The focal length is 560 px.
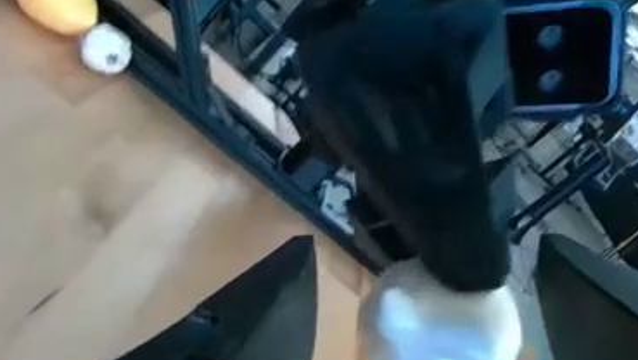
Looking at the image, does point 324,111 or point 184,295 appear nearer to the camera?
point 324,111

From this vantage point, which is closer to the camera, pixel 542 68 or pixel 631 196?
pixel 542 68

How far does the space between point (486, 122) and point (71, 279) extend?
1.037 feet

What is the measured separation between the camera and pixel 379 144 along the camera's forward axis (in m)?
0.151

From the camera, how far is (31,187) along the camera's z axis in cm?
41.0

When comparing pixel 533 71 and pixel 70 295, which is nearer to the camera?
pixel 533 71

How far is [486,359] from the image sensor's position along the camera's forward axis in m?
0.119

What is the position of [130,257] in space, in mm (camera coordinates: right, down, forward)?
(-137, 56, 428)

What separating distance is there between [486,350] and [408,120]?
6.3 centimetres

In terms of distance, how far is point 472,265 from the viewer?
0.416 ft

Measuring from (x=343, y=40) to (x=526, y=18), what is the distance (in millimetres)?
83

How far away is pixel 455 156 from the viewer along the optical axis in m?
0.144

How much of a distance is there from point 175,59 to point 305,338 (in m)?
0.591

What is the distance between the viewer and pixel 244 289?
8.3 centimetres

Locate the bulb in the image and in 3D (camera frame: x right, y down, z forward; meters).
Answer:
[441, 343], at (0.027, 0.035, 0.120)

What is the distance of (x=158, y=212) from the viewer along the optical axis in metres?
0.482

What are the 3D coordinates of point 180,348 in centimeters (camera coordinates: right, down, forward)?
(-1.6, 1.9, 6.7)

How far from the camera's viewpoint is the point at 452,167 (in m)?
0.143
